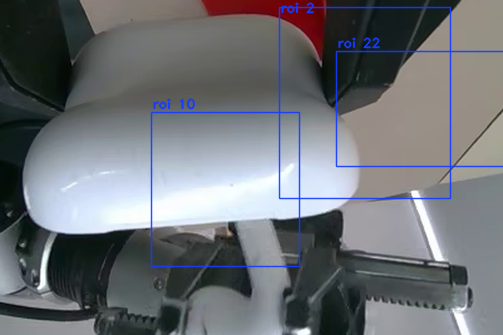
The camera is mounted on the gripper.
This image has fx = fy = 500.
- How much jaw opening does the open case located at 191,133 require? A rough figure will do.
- about 5 cm
